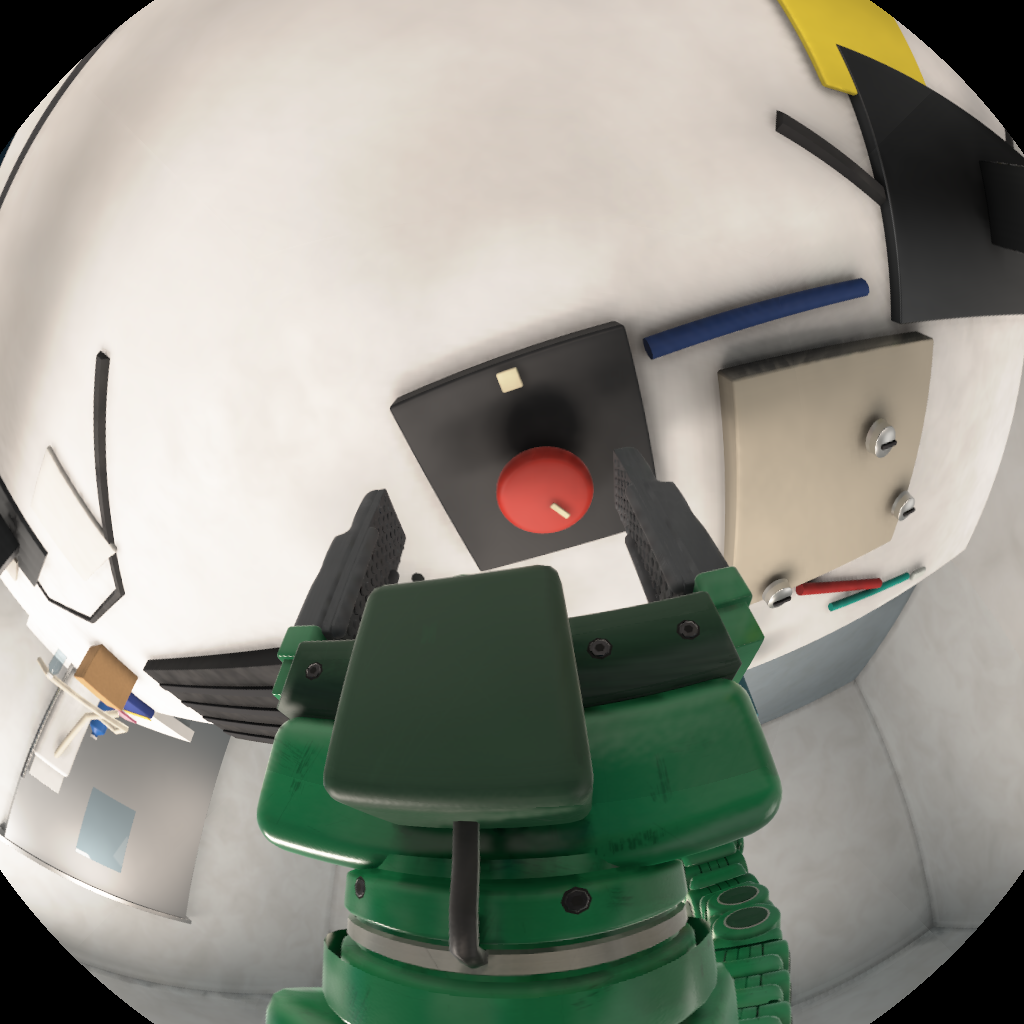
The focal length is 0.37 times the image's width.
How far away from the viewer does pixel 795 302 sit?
0.14 m

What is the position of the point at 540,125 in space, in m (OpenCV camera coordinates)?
(0.013, -0.173, 0.104)

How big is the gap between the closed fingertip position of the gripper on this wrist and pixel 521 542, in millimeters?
73

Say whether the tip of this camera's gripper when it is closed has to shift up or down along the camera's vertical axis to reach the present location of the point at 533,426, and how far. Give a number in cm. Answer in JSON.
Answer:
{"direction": "up", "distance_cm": 3.5}

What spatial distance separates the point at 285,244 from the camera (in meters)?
0.13

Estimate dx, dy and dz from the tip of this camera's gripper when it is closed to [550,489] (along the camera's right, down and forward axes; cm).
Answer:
(2.2, -0.3, 1.2)

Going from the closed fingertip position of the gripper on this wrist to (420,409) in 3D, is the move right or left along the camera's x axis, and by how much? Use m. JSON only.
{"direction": "left", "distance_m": 0.041}

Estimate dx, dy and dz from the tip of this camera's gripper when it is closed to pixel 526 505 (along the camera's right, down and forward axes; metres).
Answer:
(0.011, 0.004, 0.017)

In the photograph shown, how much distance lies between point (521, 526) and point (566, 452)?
0.141 feet

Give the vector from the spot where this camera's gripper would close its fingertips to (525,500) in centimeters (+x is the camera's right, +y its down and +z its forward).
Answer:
(1.0, 0.2, 1.6)

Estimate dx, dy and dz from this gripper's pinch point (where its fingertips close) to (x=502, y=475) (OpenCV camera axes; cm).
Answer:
(0.0, -1.0, 1.1)

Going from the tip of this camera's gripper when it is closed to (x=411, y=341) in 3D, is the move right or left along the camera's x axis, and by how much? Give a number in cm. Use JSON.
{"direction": "left", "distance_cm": 4.5}

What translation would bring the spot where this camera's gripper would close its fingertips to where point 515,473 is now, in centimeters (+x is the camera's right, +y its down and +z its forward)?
(0.6, -1.0, 0.7)

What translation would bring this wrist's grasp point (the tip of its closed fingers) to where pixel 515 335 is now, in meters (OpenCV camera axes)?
(0.006, -0.078, 0.010)

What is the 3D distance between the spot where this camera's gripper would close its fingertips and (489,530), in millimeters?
65

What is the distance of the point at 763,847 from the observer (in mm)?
1773

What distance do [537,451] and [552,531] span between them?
0.142ft

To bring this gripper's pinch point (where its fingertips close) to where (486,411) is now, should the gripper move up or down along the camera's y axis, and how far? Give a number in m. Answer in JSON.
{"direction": "up", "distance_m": 0.042}

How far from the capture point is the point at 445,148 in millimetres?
111

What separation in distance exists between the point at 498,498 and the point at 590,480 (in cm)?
4.3
